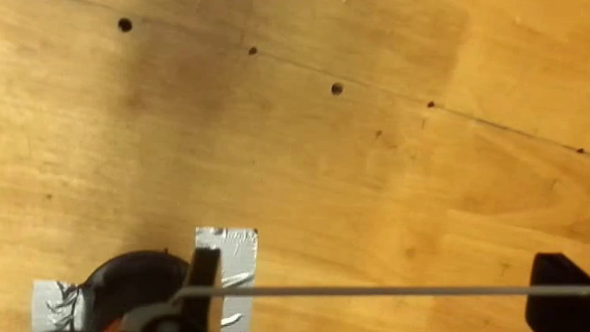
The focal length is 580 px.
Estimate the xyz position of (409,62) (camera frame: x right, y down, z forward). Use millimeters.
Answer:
(86, -78, 447)

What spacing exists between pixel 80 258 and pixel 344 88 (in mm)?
233

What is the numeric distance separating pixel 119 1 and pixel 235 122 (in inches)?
4.48

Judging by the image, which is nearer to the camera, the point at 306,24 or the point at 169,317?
the point at 169,317

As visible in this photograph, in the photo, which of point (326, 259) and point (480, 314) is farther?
point (480, 314)

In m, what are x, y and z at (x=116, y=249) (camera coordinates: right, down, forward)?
(-0.132, 0.062, 0.422)

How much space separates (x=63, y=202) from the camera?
407 mm

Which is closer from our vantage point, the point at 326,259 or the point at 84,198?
the point at 84,198

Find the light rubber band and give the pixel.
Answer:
(392,291)

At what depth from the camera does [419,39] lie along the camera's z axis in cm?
44.5

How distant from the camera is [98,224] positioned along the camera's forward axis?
0.41 meters

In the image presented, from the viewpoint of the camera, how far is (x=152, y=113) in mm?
410

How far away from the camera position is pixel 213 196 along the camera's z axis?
43.2 cm

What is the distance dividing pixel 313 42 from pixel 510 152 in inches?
7.47

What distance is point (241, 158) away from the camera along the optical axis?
1.415 ft

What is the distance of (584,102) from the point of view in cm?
49.0

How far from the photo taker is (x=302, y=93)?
17.03 inches

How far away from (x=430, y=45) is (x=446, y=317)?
0.23m
